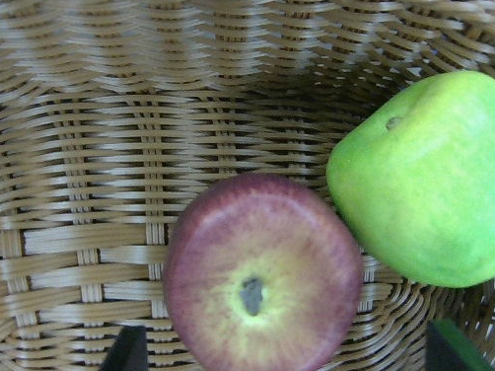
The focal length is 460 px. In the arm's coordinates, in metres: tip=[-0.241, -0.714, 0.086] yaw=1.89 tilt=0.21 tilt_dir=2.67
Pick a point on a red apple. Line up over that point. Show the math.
Red apple: pixel (262, 278)
Going straight down, the gripper lands at: (283, 332)
Offset right in the image ≈ -0.007 m
Offset up in the image ≈ 0.020 m
Image right, in the arm's axes = (cos(yaw), sin(yaw)) = (cos(1.89), sin(1.89)) = (-0.314, 0.949)
Image up, in the arm's axes = (-sin(yaw), cos(yaw)) = (-0.949, -0.314)
Move = offset right × image right + offset up × image up = -0.007 × (-0.314, 0.949) + 0.020 × (-0.949, -0.314) = (-0.017, -0.013) m
Goal = tip + move = (-0.241, -0.714) + (-0.017, -0.013) = (-0.258, -0.727) m
Distance to move = √((-0.017)² + (-0.013)²) = 0.021 m
Lined up to begin with (within 0.02 m)? 0.021 ≥ 0.02, so no
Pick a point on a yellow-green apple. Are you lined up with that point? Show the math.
Yellow-green apple: pixel (445, 179)
Going straight down, the gripper lands at: (283, 332)
Offset right in the image ≈ 0.058 m
Offset up in the image ≈ 0.052 m
Image right, in the arm's axes = (cos(yaw), sin(yaw)) = (cos(1.89), sin(1.89)) = (-0.314, 0.949)
Image up, in the arm's axes = (-sin(yaw), cos(yaw)) = (-0.949, -0.314)
Move = offset right × image right + offset up × image up = 0.058 × (-0.314, 0.949) + 0.052 × (-0.949, -0.314) = (-0.068, 0.039) m
Goal = tip + move = (-0.241, -0.714) + (-0.068, 0.039) = (-0.309, -0.675) m
Distance to move = √((-0.068)² + 0.039²) = 0.078 m
Lined up (within 0.02 m)? 0.078 ≥ 0.02, so no
